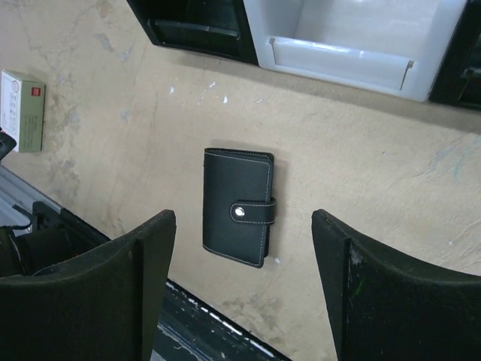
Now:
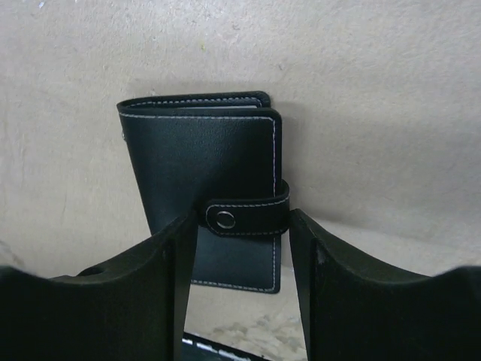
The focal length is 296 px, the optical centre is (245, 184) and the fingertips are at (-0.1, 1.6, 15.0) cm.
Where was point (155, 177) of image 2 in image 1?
[210, 184]
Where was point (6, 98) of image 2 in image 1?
[154, 140]
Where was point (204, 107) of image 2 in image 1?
[241, 155]
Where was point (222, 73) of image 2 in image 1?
[252, 142]
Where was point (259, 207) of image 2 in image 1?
[257, 206]
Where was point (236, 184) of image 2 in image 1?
[247, 193]
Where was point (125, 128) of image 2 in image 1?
[205, 159]
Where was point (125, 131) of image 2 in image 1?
[204, 161]
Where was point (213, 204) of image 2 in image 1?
[235, 203]
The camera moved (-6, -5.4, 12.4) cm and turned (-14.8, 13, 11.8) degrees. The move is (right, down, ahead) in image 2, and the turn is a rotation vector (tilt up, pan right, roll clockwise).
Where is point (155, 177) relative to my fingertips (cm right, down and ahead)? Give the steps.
Same point in image 1: (210, 184)
Lens distortion: small
Corrected for the turn = (210, 184) rotated by (14.8, -13, -11.8) degrees = (129, 119)
Parallax in y = 119 - 177 = -58 px
Pixels from centre = 119 - 184 = -65 px
Depth = (focal length * move down - pixels from centre * move ahead) / parallax = (296 * (-5.4) - (-65) * 12.4) / (-58) = (-1598.4 - (-806)) / (-58) = -792.4 / (-58) = 13.7 cm
Right of the camera = (x - centre x) * depth / focal length = (155 - 245) * 13.7 / 296 = -4.2 cm
Down from the camera = (y - centre y) * depth / focal length = (177 - 184) * 13.7 / 296 = -0.3 cm
From the fingertips = (right, down, depth) - fingertips = (-4.2, -0.3, 13.7) - (-0.1, 1.6, 15.0) = (-4.1, -1.9, -1.3) cm
Between the fingers? no
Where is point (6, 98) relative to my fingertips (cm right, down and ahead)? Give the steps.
Same point in image 1: (154, 140)
Lens distortion: small
Corrected for the turn = (154, 140) rotated by (14.8, -13, -11.8) degrees = (46, 79)
Parallax in x = 46 - 6 = 40 px
Pixels from centre = 46 - 245 = -199 px
Depth = (focal length * move right - pixels from centre * move ahead) / parallax = (296 * (-6) - (-199) * 12.4) / 40 = (-1776 - (-2467.6)) / 40 = 691.6 / 40 = 17.3 cm
Right of the camera: about -14.2 cm
Down from the camera: about -5.1 cm
From the fingertips = (right, down, depth) - fingertips = (-14.2, -5.1, 17.3) - (-0.1, 1.6, 15.0) = (-14.1, -6.7, 2.3) cm
Between the fingers? no
